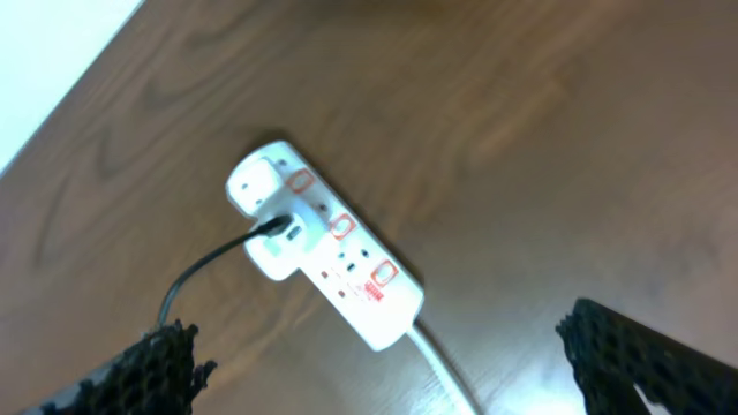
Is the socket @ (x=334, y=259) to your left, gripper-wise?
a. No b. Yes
b. Yes
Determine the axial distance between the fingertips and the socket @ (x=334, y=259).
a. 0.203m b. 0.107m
a. 0.203m
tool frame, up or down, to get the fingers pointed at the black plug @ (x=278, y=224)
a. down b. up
a. down
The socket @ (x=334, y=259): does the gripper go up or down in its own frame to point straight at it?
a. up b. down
b. down
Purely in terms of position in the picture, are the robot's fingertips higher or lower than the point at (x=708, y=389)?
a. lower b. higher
b. higher
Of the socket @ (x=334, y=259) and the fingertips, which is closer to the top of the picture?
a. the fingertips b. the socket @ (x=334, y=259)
b. the socket @ (x=334, y=259)
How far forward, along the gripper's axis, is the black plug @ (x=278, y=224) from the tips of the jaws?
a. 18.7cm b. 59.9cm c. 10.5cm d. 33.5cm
a. 18.7cm
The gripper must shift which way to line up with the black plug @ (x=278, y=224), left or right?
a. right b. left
b. left
